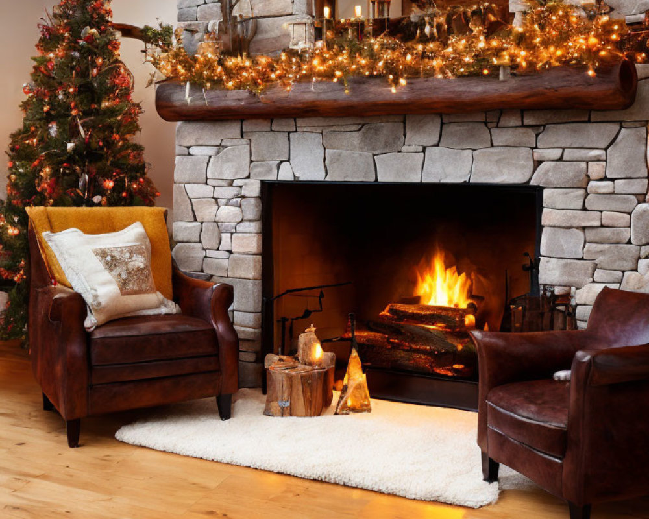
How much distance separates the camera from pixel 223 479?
280cm

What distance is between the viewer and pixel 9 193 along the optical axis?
4.71 meters

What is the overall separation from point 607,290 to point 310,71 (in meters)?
1.65

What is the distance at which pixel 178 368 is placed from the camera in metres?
3.29

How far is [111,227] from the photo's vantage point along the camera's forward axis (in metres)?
3.70

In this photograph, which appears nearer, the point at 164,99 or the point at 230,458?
the point at 230,458

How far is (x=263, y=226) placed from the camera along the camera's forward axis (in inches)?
155

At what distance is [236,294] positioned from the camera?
3986mm

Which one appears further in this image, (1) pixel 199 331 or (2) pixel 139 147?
(2) pixel 139 147

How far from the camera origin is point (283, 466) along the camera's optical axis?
2877 mm

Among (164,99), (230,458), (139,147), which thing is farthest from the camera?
(139,147)

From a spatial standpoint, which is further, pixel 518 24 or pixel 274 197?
pixel 274 197

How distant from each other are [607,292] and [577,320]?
1.35 ft

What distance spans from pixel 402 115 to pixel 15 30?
120 inches

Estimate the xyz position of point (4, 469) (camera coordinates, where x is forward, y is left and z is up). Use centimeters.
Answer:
(285, 122, -80)

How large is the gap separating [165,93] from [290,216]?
92cm

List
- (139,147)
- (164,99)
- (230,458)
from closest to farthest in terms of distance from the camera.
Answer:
(230,458) → (164,99) → (139,147)

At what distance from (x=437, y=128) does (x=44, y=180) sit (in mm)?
2425

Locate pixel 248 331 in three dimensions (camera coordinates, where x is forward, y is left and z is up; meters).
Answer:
(3.98, 0.40, -0.38)

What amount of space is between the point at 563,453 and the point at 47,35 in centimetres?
389

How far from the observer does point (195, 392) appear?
3.34 metres

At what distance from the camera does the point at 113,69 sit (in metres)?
4.57

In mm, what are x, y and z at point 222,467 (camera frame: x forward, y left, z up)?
(2928, 397, -814)
